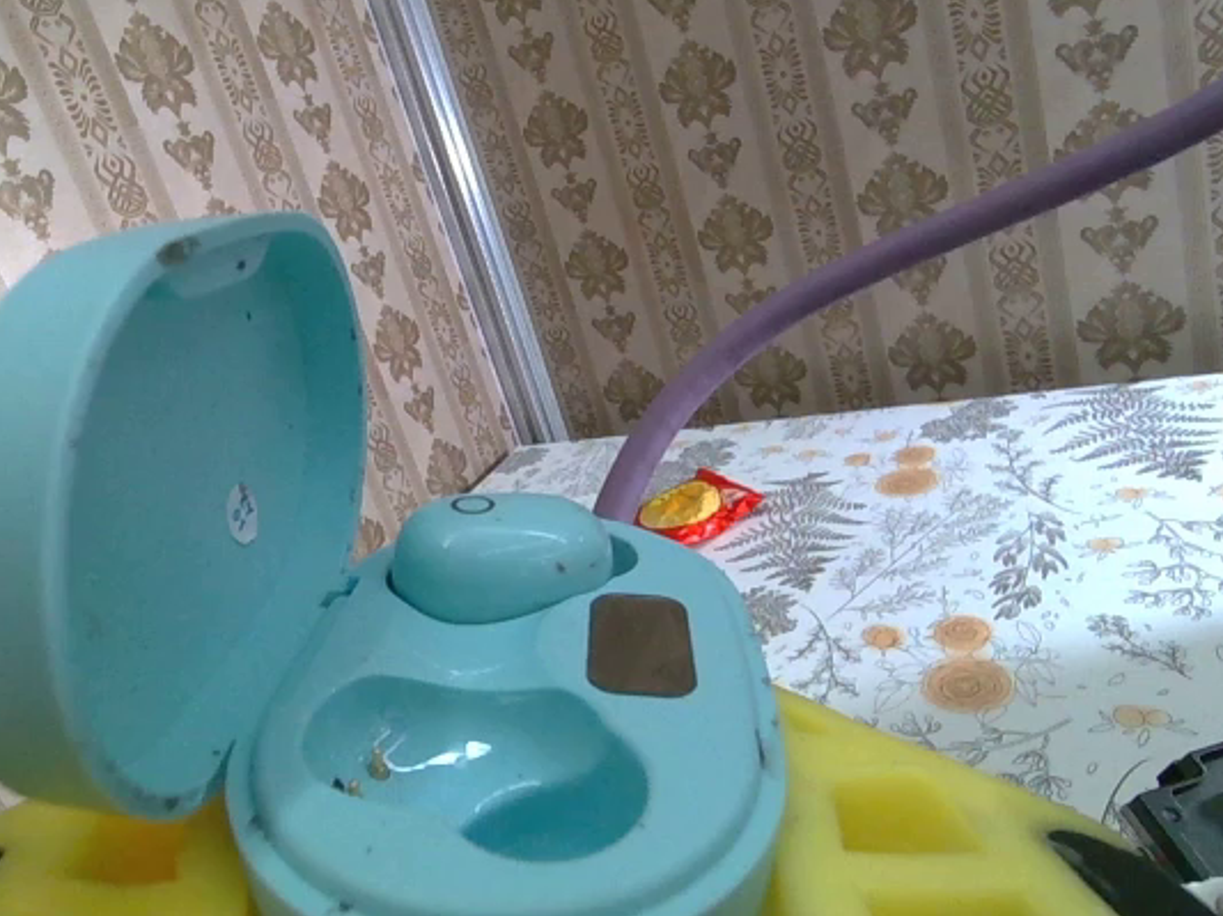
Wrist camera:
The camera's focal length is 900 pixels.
Compared with the lid, is the earbud further right or left in the photo?
right
For the charging case at (538, 779) to reach the lid, which vertical direction in the image does it need to move?
up
Given that the charging case at (538, 779) won't move, must the lid go left or right to reach it?
right
On the screen, to get to the charging case at (538, 779), which vertical direction does the earbud need to take?
down
